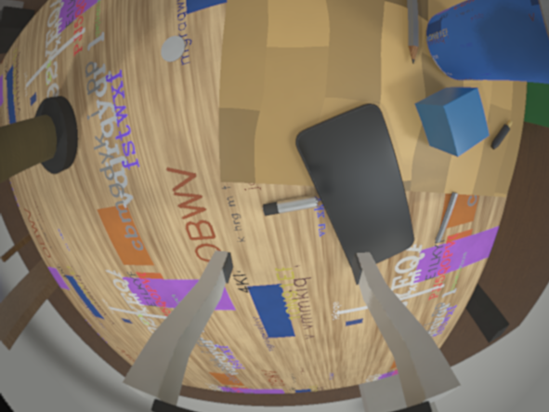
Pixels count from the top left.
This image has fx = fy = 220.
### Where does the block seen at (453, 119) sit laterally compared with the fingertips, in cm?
Should be 11.4 centimeters right.

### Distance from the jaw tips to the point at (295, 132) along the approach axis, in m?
Around 0.069 meters forward.

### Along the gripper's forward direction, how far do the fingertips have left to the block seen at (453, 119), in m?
Still 0.032 meters.

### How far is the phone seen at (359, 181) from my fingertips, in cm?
8.6 centimeters away.

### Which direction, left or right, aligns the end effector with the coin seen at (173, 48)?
Pretty sure it's left.

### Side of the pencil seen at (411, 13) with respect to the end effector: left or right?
Should be right.

